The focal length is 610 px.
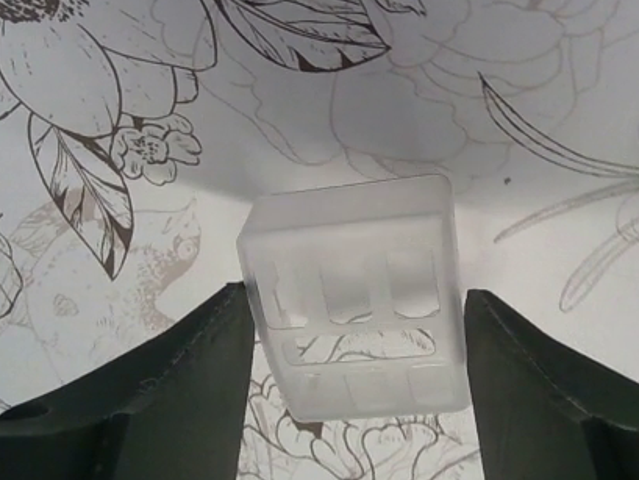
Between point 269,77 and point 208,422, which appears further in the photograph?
point 269,77

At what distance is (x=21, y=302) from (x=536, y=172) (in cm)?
16.1

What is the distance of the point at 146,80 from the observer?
6.33 inches

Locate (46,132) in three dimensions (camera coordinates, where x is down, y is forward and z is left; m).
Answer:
(-0.029, 0.170, 0.073)

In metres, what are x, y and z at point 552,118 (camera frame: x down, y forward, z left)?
(-0.032, 0.157, -0.062)

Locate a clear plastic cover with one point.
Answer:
(356,302)

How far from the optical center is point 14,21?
0.512 ft

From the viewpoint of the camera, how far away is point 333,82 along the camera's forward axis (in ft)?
0.515

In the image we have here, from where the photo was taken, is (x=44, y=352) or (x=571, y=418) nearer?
(x=571, y=418)

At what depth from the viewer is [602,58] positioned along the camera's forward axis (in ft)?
0.488

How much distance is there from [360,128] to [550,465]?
0.340 ft

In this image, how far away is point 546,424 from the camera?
0.268ft

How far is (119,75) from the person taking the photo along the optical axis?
0.527 feet

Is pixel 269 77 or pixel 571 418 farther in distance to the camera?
pixel 269 77

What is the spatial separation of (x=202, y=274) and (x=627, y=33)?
135 mm

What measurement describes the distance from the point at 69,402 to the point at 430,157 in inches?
4.44

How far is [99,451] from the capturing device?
65mm

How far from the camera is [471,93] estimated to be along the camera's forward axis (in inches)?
6.12
